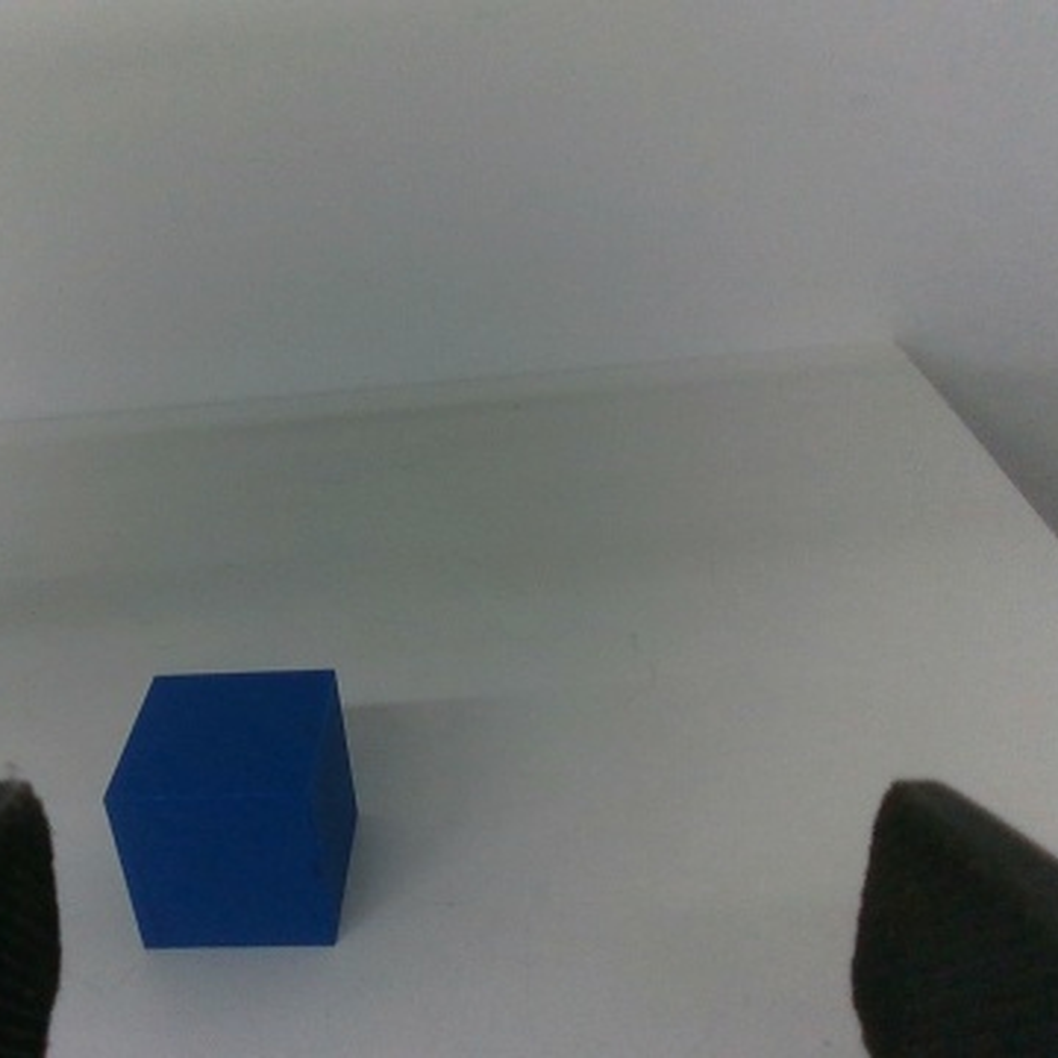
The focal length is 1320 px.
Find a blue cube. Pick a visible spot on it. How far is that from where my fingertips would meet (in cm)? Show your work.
Where the fingertips would meet: pixel (450, 894), depth ~ 11.9 cm
Blue cube: pixel (233, 809), depth ~ 30.8 cm
Forward = object depth - fingertip depth = 30.8 - 11.9 = 18.9 cm
Right of the fingertips ~ -3.9 cm
Down from the fingertips ~ 3.2 cm
Straight-line distance = sqrt(forward**2 + right**2 + down**2) = sqrt(18.9**2 + (-3.9)**2 + 3.2**2) = 19.6 cm
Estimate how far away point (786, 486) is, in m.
0.518
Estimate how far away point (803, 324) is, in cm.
62.3
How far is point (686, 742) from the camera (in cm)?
38.7
